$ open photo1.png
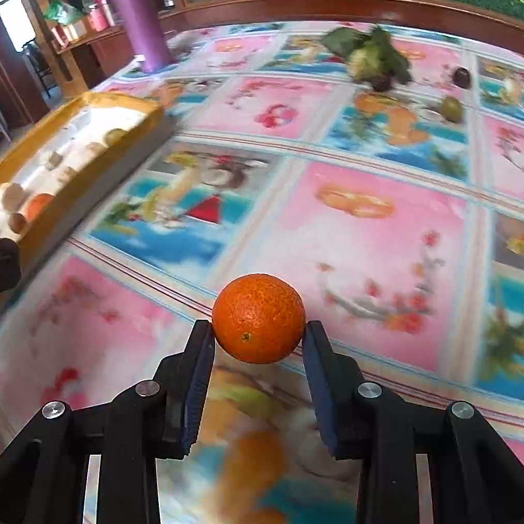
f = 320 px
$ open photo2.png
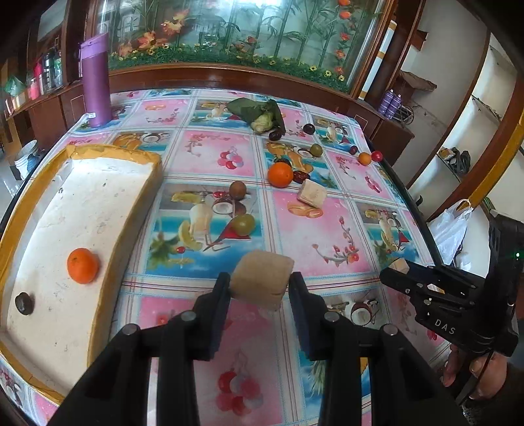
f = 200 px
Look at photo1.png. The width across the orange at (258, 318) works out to 1.4 inches.
